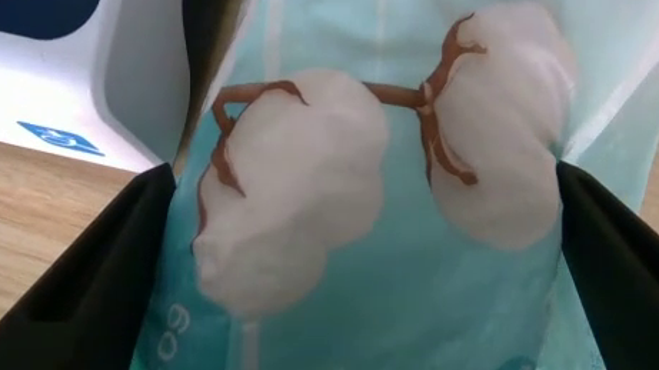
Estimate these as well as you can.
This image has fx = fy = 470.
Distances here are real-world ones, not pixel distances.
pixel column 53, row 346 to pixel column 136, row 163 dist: 6.0 centimeters
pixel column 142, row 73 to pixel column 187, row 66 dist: 2.7 centimeters
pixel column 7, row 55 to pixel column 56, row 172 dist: 5.2 centimeters
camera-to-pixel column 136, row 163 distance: 12.0 centimeters
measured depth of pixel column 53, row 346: 6.8 centimeters
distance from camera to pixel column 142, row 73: 9.9 centimeters
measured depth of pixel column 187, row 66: 12.4 centimeters
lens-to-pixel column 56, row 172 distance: 12.6 centimeters
